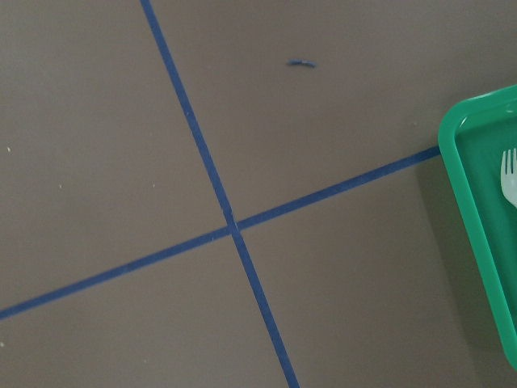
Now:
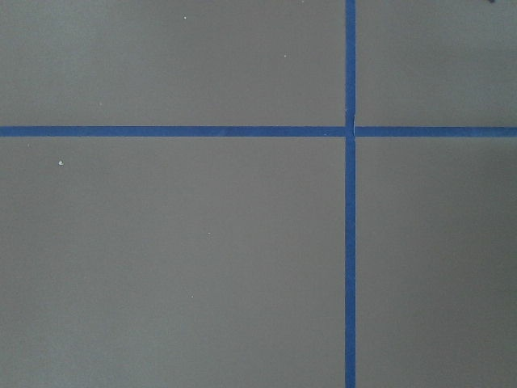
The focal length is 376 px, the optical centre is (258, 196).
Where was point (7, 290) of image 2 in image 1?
out of view
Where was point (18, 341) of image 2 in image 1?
out of view
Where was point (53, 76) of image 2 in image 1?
out of view
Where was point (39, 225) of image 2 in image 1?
out of view
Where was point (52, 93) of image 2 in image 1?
out of view
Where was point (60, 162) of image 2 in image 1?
out of view
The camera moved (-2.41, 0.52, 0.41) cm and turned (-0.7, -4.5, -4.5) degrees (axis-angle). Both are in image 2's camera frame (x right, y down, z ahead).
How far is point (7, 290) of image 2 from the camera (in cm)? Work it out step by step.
In image 1: out of view, so can't triangulate
Estimated depth ~ 36.6 cm
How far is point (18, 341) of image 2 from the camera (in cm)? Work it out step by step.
In image 1: out of view, so can't triangulate
Estimated depth ~ 36.5 cm
